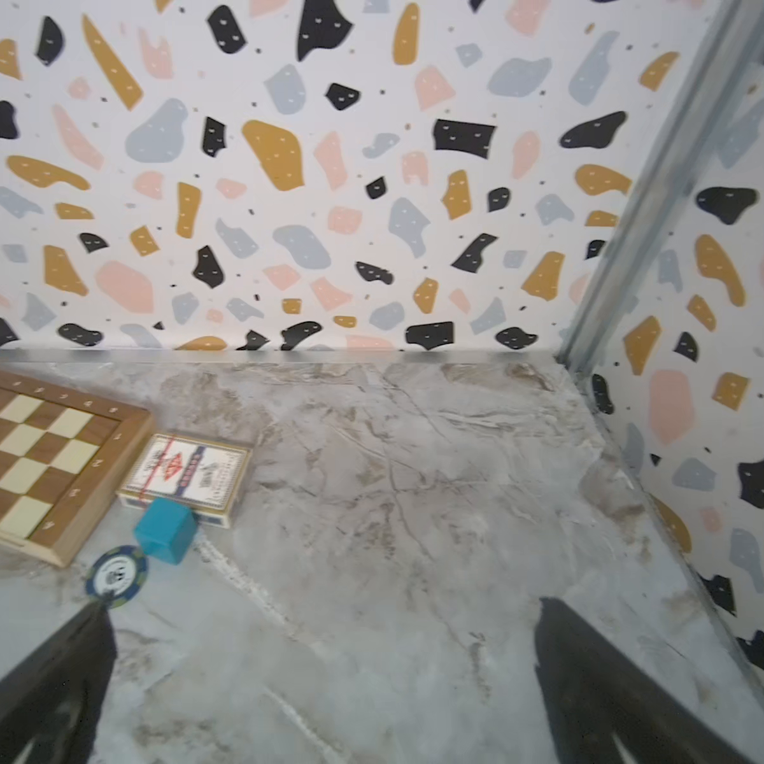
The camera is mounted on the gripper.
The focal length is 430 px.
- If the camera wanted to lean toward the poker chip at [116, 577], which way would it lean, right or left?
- Left
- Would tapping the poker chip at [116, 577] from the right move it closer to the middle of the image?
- No
